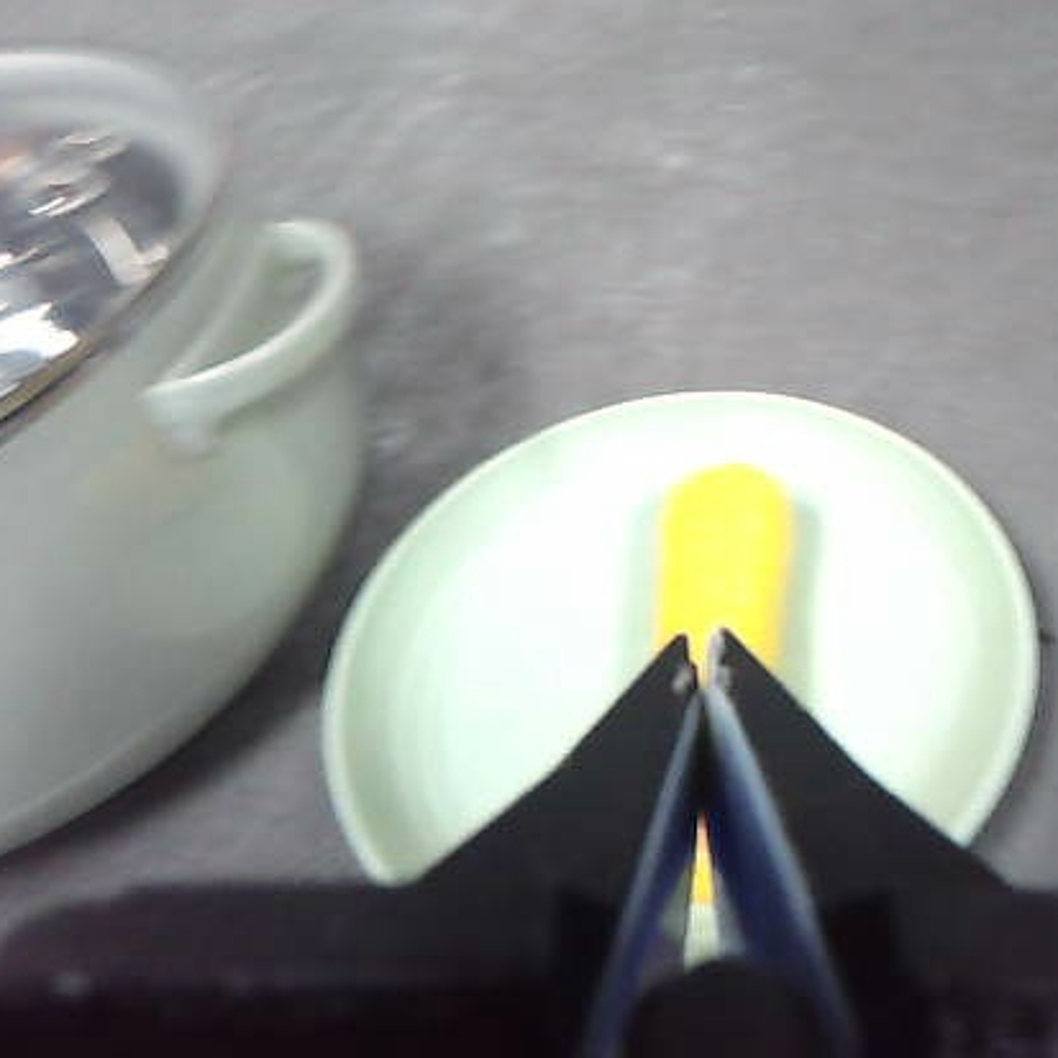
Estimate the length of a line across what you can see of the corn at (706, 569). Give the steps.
Real size ≈ 3.7 cm
Edge pixels: (661, 567), (787, 574)
Size in the image = √((787 − 661)² + (574 − 567)²) = 126 px
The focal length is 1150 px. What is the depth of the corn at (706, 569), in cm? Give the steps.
Distance = focal length × real size / size in the image = 1150 × 3.7 / 126 = 33.8 cm
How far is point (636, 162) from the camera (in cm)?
56.2
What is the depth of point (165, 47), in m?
0.73
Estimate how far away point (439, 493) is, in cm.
42.1
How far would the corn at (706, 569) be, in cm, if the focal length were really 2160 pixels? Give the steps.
Distance = focal length × real size / size in the image = 2160 × 3.7 / 126 = 63.4 cm
